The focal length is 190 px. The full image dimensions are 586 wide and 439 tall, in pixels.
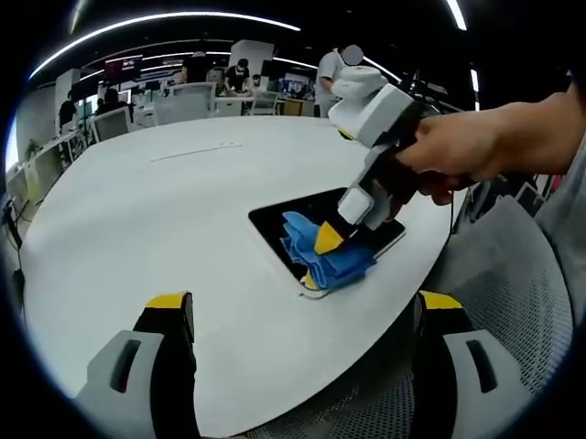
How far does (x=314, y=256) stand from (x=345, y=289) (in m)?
0.054

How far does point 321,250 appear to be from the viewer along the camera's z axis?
212 millimetres

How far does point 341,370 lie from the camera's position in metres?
0.134

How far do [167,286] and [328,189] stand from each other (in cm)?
34.2

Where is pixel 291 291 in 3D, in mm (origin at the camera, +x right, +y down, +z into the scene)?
(-11, 81, 202)

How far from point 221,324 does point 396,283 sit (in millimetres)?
216

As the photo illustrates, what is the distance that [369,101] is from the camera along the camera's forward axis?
14.2cm

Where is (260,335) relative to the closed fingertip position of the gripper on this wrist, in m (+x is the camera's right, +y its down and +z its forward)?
(-0.036, 0.060, 0.031)

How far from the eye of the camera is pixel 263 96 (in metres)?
2.740

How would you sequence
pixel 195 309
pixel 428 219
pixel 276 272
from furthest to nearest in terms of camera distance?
pixel 428 219 > pixel 276 272 > pixel 195 309

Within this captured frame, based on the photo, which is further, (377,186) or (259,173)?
(259,173)

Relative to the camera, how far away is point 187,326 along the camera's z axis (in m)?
0.073

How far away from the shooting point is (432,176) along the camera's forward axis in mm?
152

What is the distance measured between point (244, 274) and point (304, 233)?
0.281 feet

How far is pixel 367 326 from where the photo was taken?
0.573ft

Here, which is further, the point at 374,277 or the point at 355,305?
the point at 374,277

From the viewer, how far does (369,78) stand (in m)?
0.129

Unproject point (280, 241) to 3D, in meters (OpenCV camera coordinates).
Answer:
(-0.028, 0.033, 0.255)

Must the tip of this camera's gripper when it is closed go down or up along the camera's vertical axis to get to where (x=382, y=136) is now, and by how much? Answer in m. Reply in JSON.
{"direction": "up", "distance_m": 0.118}

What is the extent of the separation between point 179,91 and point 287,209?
178.6 cm

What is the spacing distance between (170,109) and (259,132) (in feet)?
2.556

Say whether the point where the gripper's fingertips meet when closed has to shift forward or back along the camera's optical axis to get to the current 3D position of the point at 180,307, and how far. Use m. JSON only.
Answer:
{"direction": "back", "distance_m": 0.047}

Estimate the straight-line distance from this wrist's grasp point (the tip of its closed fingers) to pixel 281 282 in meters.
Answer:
0.090

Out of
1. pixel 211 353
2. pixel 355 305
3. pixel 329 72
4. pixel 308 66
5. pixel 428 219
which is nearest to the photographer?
pixel 211 353

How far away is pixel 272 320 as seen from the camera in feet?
0.557

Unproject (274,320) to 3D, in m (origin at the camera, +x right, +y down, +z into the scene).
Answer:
(-0.027, 0.102, 0.170)

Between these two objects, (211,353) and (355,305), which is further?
(355,305)
